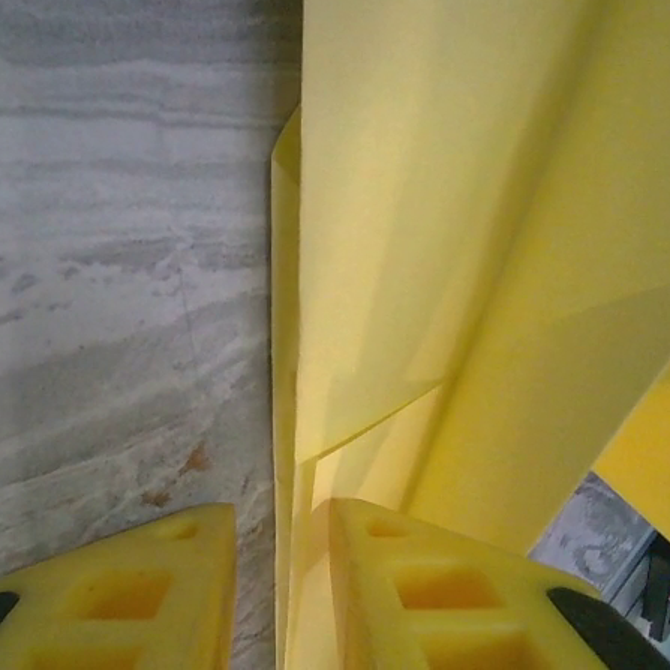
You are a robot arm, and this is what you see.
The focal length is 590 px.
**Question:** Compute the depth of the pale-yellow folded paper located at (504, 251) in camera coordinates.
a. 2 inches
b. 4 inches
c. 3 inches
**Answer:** b.

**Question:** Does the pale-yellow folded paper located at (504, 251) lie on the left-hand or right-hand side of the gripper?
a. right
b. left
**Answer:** a.

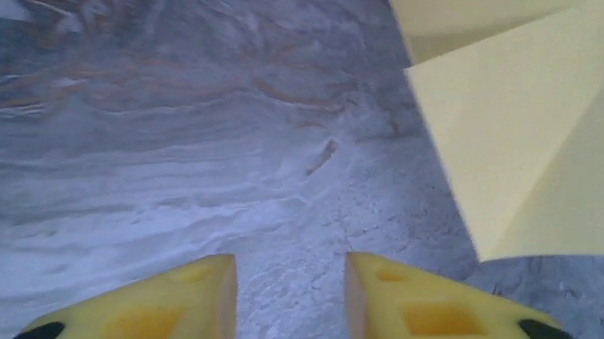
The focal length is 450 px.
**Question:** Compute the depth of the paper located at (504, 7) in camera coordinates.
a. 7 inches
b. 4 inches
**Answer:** a.

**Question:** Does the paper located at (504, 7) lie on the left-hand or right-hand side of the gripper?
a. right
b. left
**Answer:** a.

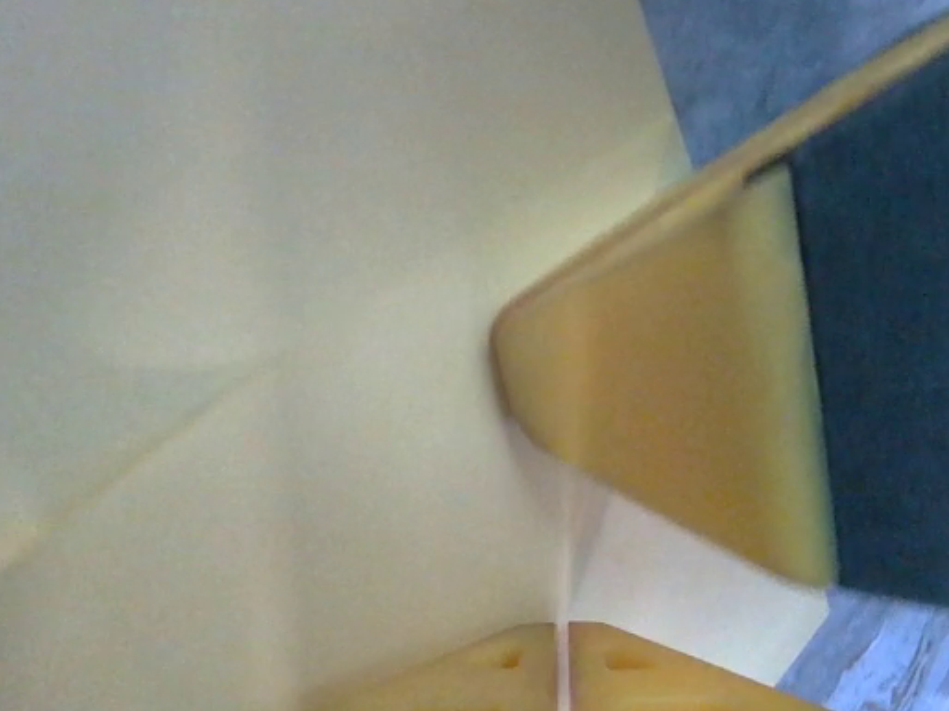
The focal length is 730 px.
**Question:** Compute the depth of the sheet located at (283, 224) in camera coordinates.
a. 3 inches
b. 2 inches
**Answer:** a.

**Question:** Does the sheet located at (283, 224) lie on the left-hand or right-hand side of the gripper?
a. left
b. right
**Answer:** a.

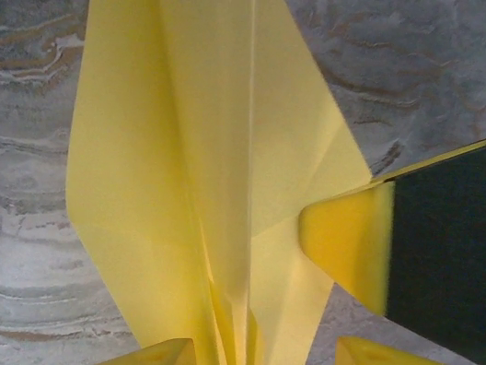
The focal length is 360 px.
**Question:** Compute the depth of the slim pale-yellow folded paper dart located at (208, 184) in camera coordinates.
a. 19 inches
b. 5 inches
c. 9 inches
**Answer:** b.

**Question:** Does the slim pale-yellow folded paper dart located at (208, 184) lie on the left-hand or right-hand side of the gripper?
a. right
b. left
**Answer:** b.

